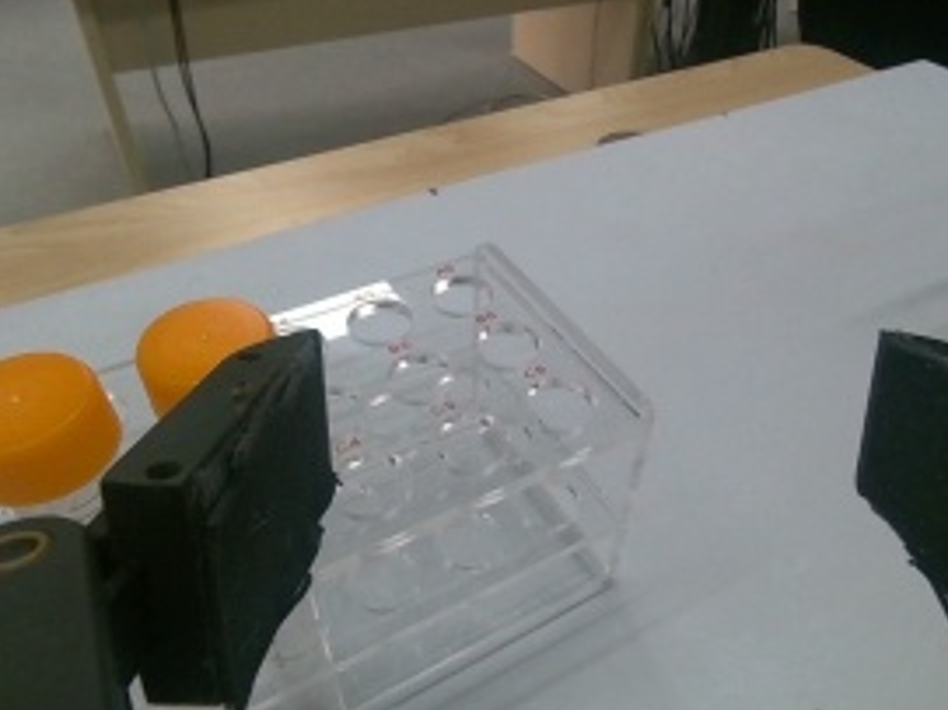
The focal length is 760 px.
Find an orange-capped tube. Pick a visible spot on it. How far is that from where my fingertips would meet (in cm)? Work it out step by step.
Where the fingertips would meet: at (584, 380), depth ≈ 11.2 cm
Orange-capped tube: at (211, 327), depth ≈ 11.3 cm
Ahead = object depth − fingertip depth = 11.3 − 11.2 = 0.1 cm
Right of the fingertips ≈ -5.5 cm
Down from the fingertips ≈ -0.8 cm
Distance = √(ahead² + right² + down²) = √(0.1² + (-5.5)² + (-0.8)²) = 5.6 cm
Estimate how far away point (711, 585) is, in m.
0.23
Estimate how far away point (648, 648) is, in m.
0.21
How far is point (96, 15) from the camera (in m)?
1.24
